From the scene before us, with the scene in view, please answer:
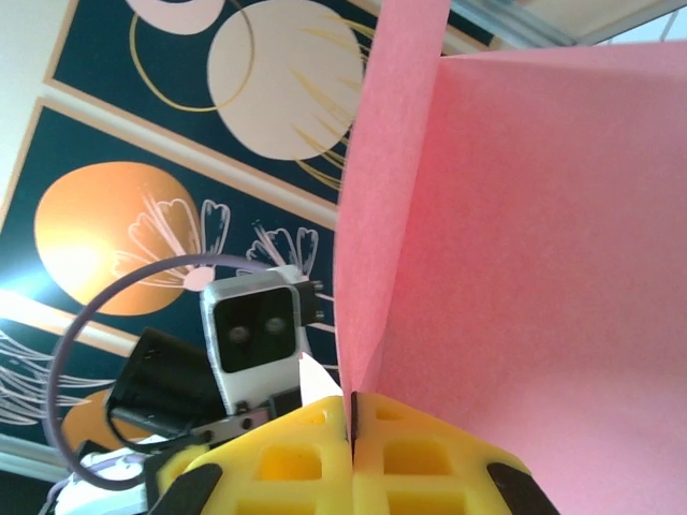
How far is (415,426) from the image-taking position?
0.07 m

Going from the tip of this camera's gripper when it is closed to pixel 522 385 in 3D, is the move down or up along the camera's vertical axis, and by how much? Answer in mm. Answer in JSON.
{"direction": "down", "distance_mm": 21}

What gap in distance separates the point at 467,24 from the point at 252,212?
0.48 m

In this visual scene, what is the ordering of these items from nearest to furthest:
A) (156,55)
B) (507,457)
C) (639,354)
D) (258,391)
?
(507,457), (639,354), (258,391), (156,55)

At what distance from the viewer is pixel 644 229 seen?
0.612 feet

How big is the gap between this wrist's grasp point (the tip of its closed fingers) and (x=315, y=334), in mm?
699

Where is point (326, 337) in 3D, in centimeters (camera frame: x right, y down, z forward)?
(-3.0, 13.9, 78.5)

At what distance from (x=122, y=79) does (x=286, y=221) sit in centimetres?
33.2

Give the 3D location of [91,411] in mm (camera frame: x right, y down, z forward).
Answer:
(-452, 268, 755)

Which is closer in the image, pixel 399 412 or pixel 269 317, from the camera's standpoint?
pixel 399 412

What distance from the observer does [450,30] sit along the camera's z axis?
0.71 meters

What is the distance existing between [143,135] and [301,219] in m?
0.28

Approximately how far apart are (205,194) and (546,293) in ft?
2.02

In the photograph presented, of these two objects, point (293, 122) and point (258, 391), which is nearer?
point (258, 391)

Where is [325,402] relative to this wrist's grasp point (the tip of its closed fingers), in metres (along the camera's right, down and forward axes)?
(-0.006, -0.006, -0.009)

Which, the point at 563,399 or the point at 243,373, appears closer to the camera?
the point at 563,399

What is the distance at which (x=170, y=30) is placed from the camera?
0.65 meters

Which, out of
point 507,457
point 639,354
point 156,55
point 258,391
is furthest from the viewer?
point 156,55

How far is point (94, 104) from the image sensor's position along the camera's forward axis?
65.1 centimetres

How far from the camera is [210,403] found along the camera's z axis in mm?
273

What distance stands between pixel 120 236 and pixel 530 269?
0.67 metres

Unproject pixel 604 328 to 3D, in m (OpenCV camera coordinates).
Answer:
(0.115, 0.029, 0.185)

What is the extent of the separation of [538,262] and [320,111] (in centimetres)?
58.7

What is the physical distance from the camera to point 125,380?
25.6 cm

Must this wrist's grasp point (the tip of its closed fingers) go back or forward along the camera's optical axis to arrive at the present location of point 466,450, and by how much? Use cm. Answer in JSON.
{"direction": "back", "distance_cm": 2.7}

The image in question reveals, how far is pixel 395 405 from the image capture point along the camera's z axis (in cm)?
8.3

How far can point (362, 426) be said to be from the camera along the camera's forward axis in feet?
0.24
